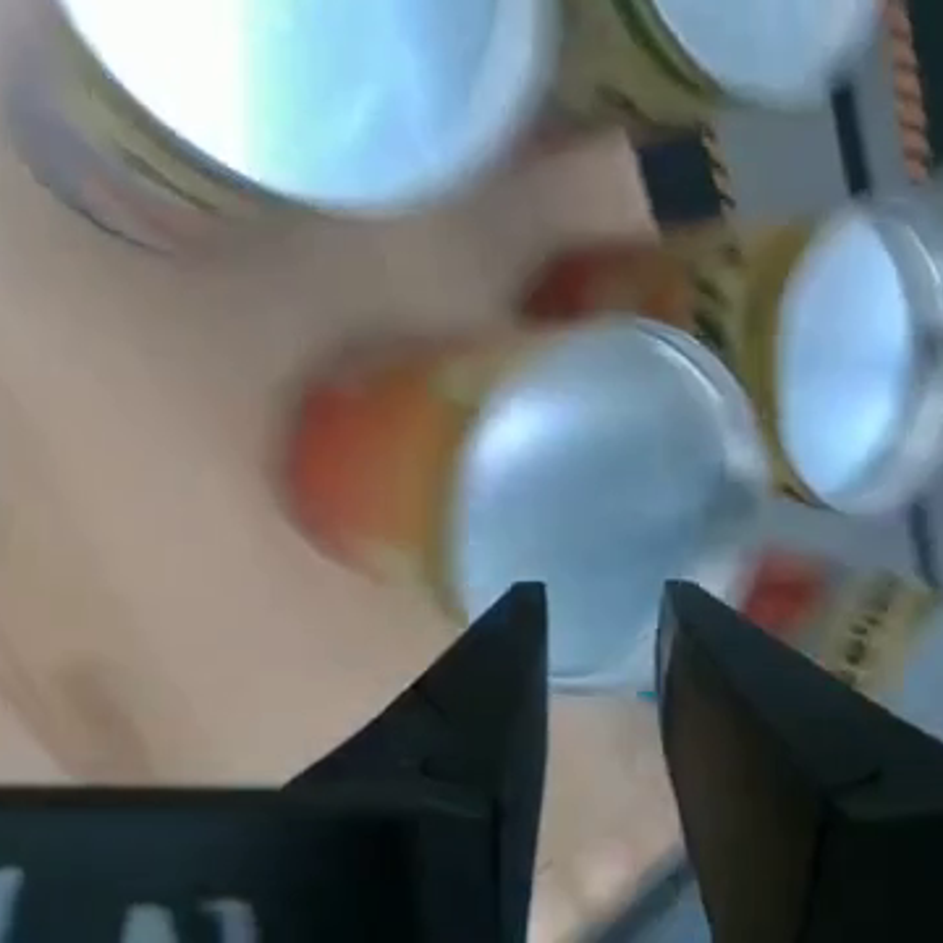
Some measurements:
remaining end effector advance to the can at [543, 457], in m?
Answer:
0.040 m
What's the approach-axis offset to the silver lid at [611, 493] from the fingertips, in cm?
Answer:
4.3 cm
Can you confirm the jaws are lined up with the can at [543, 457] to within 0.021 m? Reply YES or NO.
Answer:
YES
